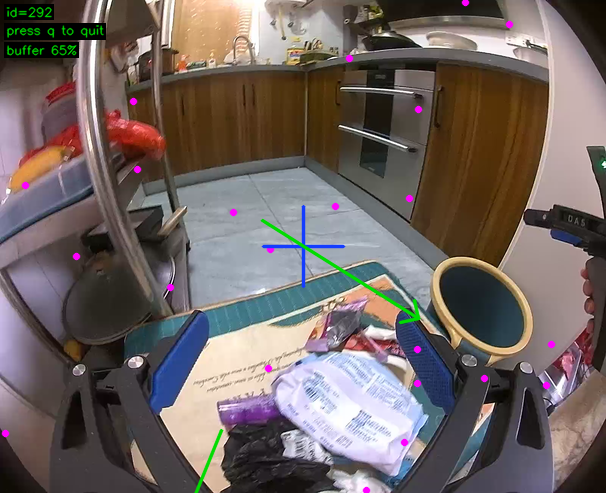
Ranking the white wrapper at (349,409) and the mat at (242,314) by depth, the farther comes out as the mat.
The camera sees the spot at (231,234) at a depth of 0.970 m.
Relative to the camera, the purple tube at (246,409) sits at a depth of 0.214 m.
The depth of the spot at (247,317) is 0.360 m.
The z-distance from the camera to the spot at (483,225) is 0.542 m.
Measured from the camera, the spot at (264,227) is 1.024 m away.
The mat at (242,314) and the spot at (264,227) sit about 0.695 m from each other.
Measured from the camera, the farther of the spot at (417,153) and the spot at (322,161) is the spot at (322,161).
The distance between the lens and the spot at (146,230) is 0.571 m.
